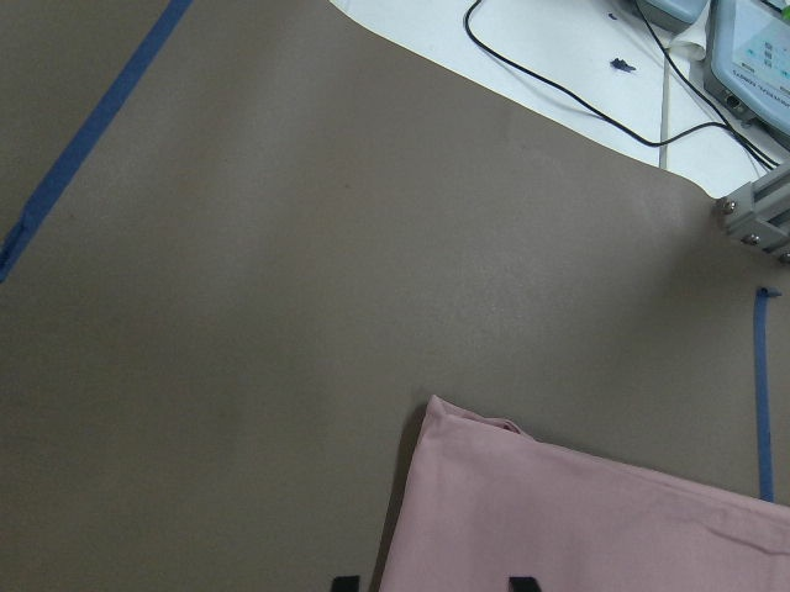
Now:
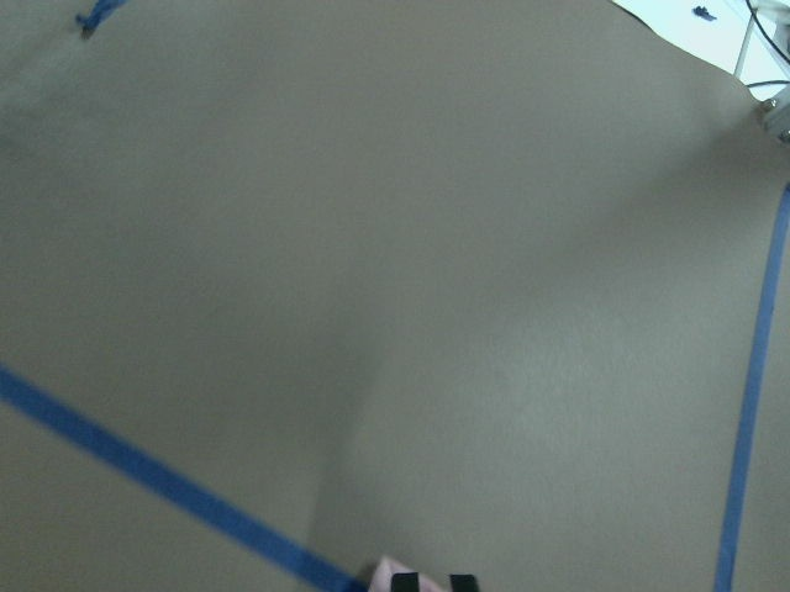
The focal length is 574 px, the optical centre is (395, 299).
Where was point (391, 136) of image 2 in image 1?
[361, 357]
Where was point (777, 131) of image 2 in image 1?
[739, 235]
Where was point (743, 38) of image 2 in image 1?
[663, 86]
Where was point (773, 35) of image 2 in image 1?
[689, 76]
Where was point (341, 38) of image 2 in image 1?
[281, 243]
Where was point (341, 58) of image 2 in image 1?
[286, 270]
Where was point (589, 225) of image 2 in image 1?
[585, 403]
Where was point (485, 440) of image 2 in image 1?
out of view
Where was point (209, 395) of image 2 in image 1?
out of view
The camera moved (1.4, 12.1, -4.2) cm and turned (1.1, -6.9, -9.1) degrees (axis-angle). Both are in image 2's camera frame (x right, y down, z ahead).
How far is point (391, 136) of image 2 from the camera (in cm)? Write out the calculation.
In image 1: (361, 357)
Lens distortion: small
Corrected for the turn = (361, 357) rotated by (-1.1, 6.9, 9.1) degrees = (420, 367)
Disparity in y = 367 - 136 = 231 px
Pixels from centre = 367 - 299 = 68 px
Depth = (focal length * move down - pixels from centre * move ahead) / disparity = (574 * 12.1 - 68 * (-4.2)) / 231 = (6945.4 - (-285.6)) / 231 = 7231 / 231 = 31.3 cm
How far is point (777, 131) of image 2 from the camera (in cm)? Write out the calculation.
In image 1: (739, 235)
Lens distortion: small
Corrected for the turn = (739, 235) rotated by (-1.1, 6.9, 9.1) degrees = (846, 307)
Disparity in y = 307 - 131 = 176 px
Pixels from centre = 307 - 299 = 8 px
Depth = (focal length * move down - pixels from centre * move ahead) / disparity = (574 * 12.1 - 8 * (-4.2)) / 176 = (6945.4 - (-33.6)) / 176 = 6979 / 176 = 39.7 cm
